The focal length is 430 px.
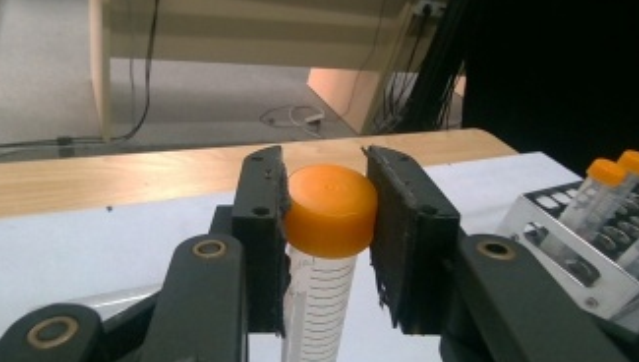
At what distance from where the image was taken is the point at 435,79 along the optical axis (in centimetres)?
154.6

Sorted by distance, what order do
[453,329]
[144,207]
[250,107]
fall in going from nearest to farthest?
1. [453,329]
2. [144,207]
3. [250,107]

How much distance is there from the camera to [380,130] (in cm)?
203.7

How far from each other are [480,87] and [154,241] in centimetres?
139.6

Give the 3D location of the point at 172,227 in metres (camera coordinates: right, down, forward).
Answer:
(-0.118, 0.037, 0.334)

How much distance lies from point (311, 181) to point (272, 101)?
2.13 meters

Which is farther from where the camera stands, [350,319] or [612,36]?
[612,36]

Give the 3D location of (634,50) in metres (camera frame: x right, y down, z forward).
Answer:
(0.727, -0.304, 1.053)

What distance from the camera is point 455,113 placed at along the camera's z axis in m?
1.74

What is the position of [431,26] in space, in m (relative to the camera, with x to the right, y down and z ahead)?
(0.465, -0.648, 1.831)

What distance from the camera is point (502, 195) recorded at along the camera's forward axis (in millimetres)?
518

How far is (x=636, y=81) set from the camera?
1.06 meters

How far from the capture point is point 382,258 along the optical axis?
9.5cm

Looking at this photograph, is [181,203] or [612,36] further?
[612,36]

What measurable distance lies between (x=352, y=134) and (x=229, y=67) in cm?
85.5

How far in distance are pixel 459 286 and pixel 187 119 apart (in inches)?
73.38

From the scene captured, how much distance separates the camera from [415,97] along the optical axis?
1.61 metres

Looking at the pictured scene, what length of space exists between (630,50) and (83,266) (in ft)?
4.06

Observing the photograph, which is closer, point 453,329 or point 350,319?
point 453,329

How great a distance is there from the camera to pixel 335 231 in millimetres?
94

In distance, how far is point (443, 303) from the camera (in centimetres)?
8.2

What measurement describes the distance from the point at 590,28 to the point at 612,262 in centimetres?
103.6

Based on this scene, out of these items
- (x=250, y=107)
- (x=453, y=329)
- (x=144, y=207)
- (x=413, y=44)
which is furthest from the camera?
(x=250, y=107)
